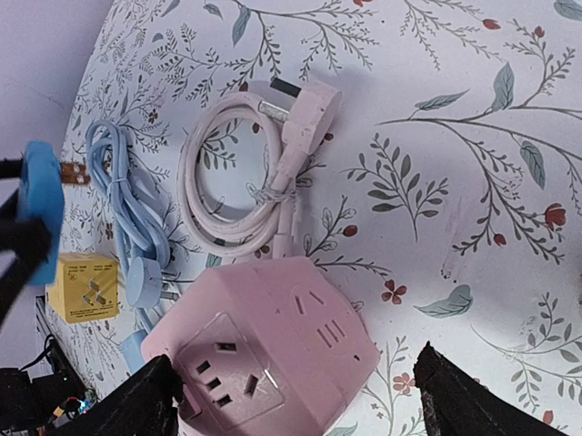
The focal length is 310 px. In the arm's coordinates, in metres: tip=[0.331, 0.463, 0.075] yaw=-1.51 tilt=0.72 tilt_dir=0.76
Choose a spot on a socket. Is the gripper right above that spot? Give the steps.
Socket: at (265, 364)
Spot straight below the gripper: (296, 374)
Offset right in the picture ≈ 0.001 m
Offset up in the picture ≈ 0.011 m
Picture right, in the arm's axes = (cos(yaw), sin(yaw)) = (cos(-1.51), sin(-1.51)) = (0.061, -0.998)
Picture up, in the arm's axes = (-sin(yaw), cos(yaw)) = (0.998, 0.061)
Move = offset right * picture right + offset up * picture up = 0.001 * (0.061, -0.998) + 0.011 * (0.998, 0.061) = (0.011, 0.000) m
Target = tip + move = (0.331, 0.463) + (0.011, 0.000) = (0.342, 0.463) m
Length of the move = sqrt(0.011^2 + 0.000^2) = 0.011 m
Lined up (within 0.02 m)? 0.011 < 0.02, so yes
